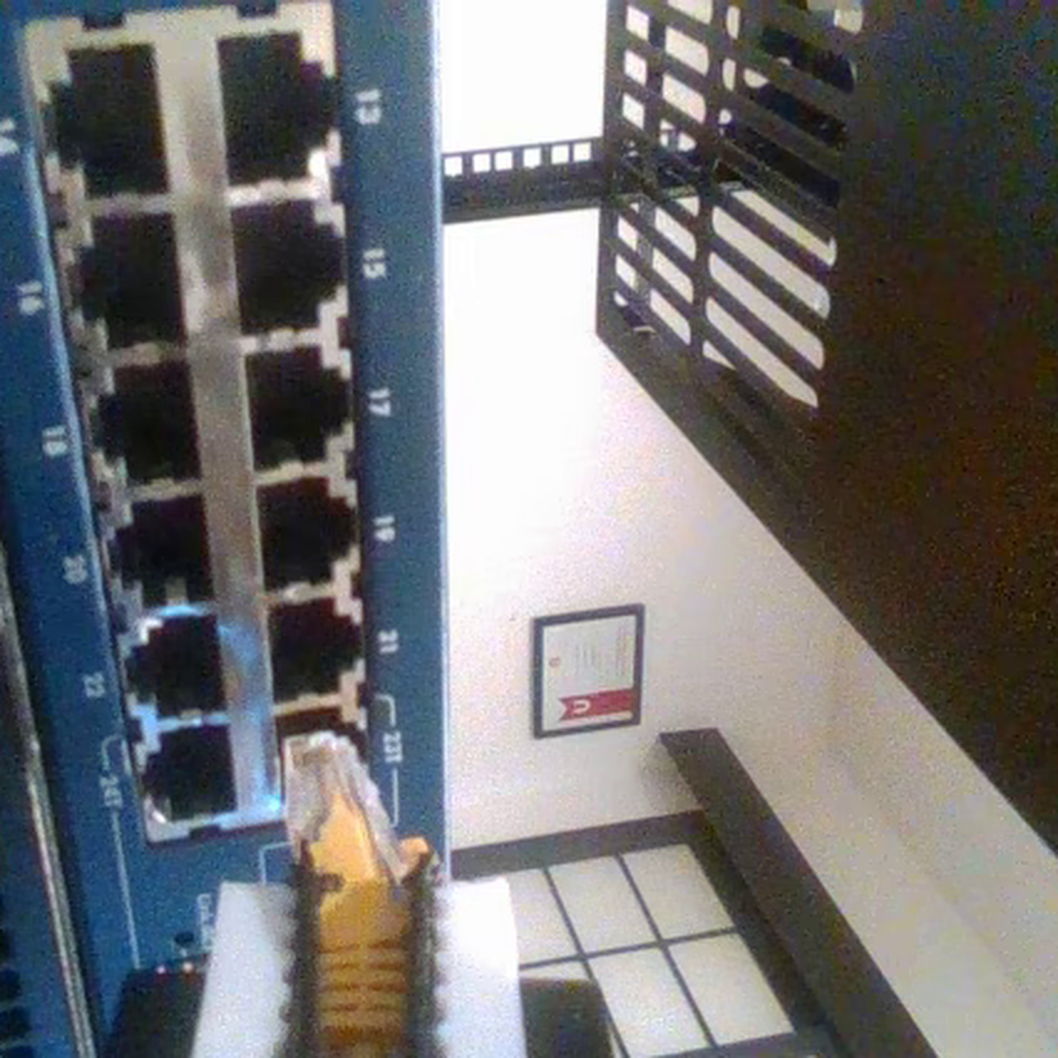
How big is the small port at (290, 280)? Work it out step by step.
True size ≈ 1.1 cm
Opposite edges: (284, 205), (295, 326)
Apparent size = √((295 - 284)² + (326 - 205)²) = 121 px
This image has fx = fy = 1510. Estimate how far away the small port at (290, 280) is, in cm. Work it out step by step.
Depth = focal length · true size / apparent size = 1510 · 1.1 / 121 = 13.7 cm
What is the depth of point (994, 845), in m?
2.83
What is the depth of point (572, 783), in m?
3.22
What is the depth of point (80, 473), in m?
0.15
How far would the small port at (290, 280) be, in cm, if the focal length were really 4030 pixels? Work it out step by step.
Depth = focal length · true size / apparent size = 4030 · 1.1 / 121 = 36.6 cm
